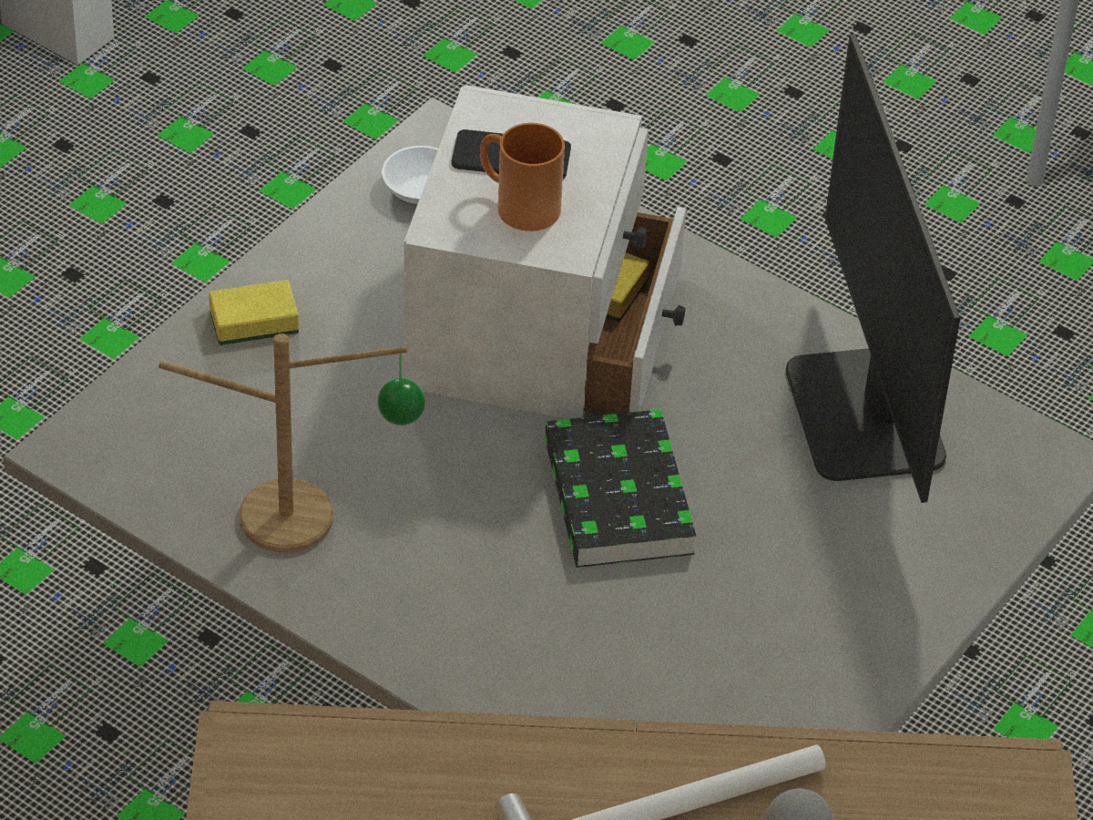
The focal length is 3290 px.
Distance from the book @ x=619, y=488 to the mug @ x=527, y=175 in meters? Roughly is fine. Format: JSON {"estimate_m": 0.4}
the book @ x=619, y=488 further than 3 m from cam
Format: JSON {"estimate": true}
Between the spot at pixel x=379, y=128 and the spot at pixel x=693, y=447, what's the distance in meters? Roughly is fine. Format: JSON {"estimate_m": 1.5}
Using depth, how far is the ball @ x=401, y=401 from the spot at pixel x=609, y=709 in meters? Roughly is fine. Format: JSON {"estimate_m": 0.4}
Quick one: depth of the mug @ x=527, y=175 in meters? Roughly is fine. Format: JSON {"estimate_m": 4.0}
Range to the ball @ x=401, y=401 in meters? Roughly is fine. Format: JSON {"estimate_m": 3.9}
